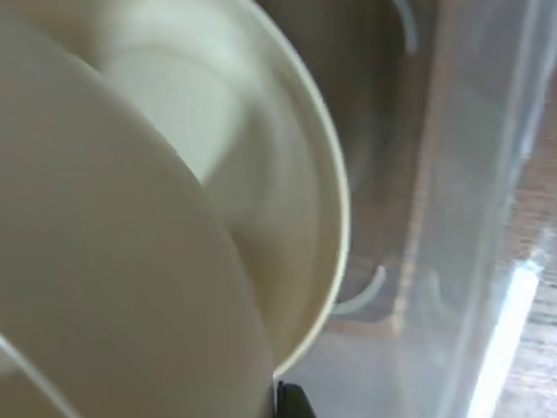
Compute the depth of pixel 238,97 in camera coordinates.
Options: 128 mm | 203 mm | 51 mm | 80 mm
203 mm
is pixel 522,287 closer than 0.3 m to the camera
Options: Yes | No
Yes
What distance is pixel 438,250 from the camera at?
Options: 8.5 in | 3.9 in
8.5 in
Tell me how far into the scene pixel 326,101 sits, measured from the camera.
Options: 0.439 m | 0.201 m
0.201 m
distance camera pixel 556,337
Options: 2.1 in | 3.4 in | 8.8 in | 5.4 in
8.8 in
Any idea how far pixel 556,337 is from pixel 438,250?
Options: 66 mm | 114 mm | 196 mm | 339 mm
66 mm
